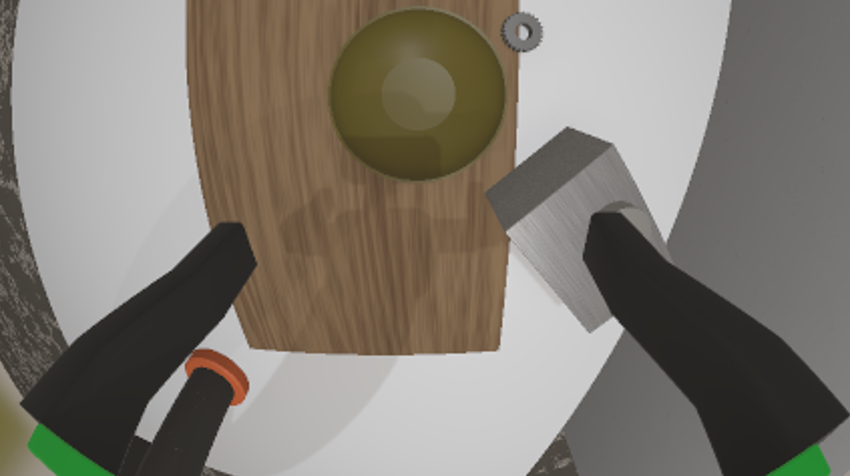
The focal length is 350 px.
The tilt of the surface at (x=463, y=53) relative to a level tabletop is 33 degrees.
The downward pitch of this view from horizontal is 65 degrees.
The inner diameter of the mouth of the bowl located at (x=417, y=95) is 12.1 cm.
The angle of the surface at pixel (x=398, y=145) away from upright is 61 degrees.
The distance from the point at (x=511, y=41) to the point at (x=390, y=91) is 9.8 cm.
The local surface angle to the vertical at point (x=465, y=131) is 57 degrees.
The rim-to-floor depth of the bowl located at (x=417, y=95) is 2.8 cm.
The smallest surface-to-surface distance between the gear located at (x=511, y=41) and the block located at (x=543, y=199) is 7.0 cm.
